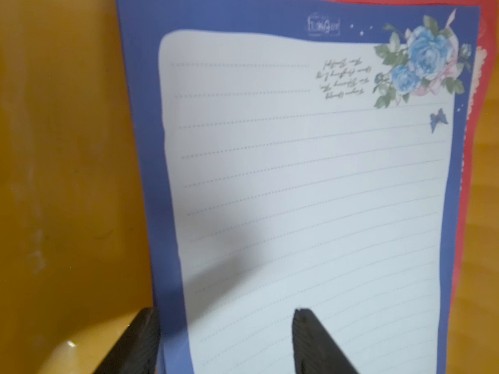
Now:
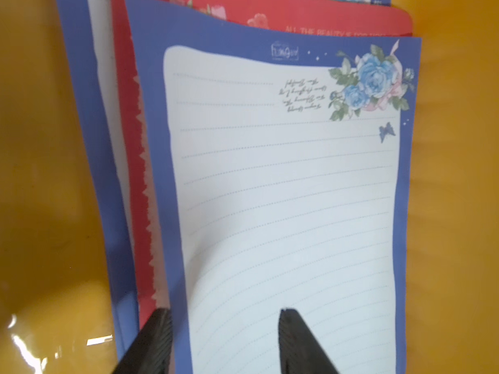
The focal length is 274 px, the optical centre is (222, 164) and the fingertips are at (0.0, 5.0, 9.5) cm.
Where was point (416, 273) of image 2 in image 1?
[472, 289]
